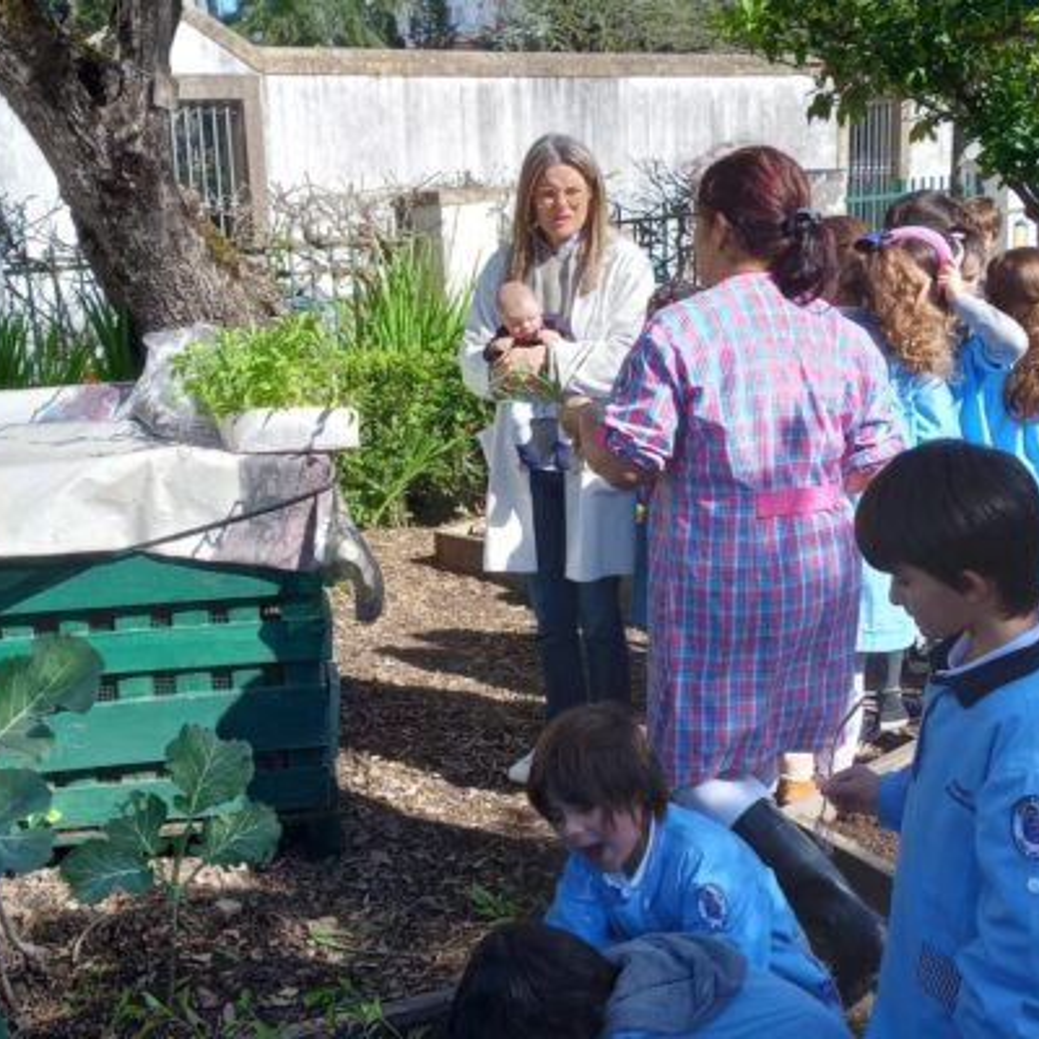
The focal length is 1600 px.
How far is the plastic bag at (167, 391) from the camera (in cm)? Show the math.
Edges: (180, 327), (180, 443)
Actual size ≈ 30.6 cm
Apparent size = 443 − 327 = 116 px
Depth = focal length × actual size ÷ apparent size = 1600 × 30.6 ÷ 116 = 422.1 cm
